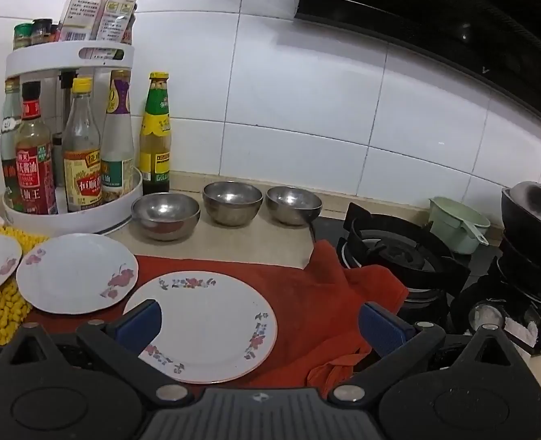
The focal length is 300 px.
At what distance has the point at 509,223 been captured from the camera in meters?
0.531

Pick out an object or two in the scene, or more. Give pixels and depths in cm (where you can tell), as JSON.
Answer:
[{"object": "gas hob", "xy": [399, 252]}, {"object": "green cup", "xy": [458, 229], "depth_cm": 56.7}, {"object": "bowls", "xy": [166, 215]}]

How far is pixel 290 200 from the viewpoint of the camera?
2.112 feet

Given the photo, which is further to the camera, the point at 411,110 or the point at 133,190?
the point at 411,110

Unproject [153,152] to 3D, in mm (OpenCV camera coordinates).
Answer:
(-237, -139, 575)

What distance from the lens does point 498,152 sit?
2.199 ft

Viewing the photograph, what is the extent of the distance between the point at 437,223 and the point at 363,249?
28.5 centimetres

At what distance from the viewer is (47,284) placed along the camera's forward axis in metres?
0.308

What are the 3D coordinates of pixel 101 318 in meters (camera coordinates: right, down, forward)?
(-0.196, 0.113, 0.299)

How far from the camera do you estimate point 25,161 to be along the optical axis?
1.102 feet

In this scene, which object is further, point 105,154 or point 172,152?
point 172,152

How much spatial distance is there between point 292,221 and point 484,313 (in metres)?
0.384

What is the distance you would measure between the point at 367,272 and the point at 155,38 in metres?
0.625

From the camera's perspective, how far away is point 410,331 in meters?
0.091

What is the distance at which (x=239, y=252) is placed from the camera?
495 mm

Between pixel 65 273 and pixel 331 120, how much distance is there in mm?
591

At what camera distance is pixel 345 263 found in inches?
19.58
